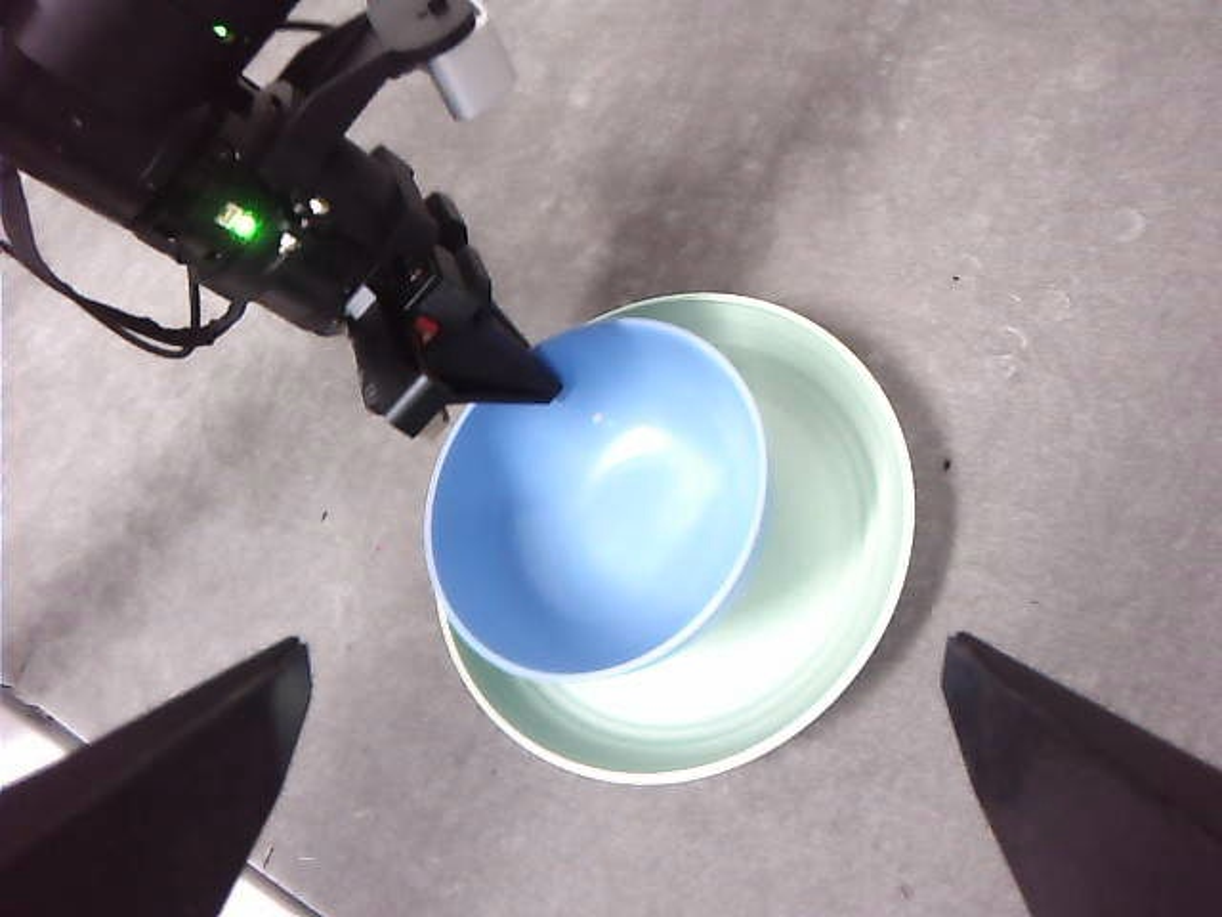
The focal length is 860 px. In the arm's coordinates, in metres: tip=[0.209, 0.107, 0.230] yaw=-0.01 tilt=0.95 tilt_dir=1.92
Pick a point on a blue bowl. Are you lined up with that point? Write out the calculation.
Blue bowl: pixel (592, 516)
Where the gripper would land if lowered straight down: (897, 818)
Offset right in the picture ≈ -0.105 m
Offset up in the picture ≈ 0.119 m
Picture right, in the arm's axes = (cos(yaw), sin(yaw)) = (cos(-0.01), sin(-0.01)) = (1.000, -0.010)
Picture up, in the arm's axes = (-sin(yaw), cos(yaw)) = (0.010, 1.000)
Move = offset right × picture right + offset up × picture up = -0.105 × (1.000, -0.010) + 0.119 × (0.010, 1.000) = (-0.104, 0.120) m
Goal = tip + move = (0.209, 0.107) + (-0.104, 0.120) = (0.105, 0.227) m
Distance to move = √((-0.104)² + 0.120²) = 0.159 m
Lined up (within 0.02 m)? 0.159 ≥ 0.02, so no
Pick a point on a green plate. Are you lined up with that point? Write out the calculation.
Green plate: pixel (711, 707)
Where the gripper would land if lowered straight down: (897, 818)
Offset right in the picture ≈ -0.061 m
Offset up in the picture ≈ 0.039 m
Picture right, in the arm's axes = (cos(yaw), sin(yaw)) = (cos(-0.01), sin(-0.01)) = (1.000, -0.010)
Picture up, in the arm's axes = (-sin(yaw), cos(yaw)) = (0.010, 1.000)
Move = offset right × picture right + offset up × picture up = -0.061 × (1.000, -0.010) + 0.039 × (0.010, 1.000) = (-0.061, 0.040) m
Goal = tip + move = (0.209, 0.107) + (-0.061, 0.040) = (0.148, 0.147) m
Distance to move = √((-0.061)² + 0.040²) = 0.073 m
Lined up (within 0.02 m)? 0.073 ≥ 0.02, so no
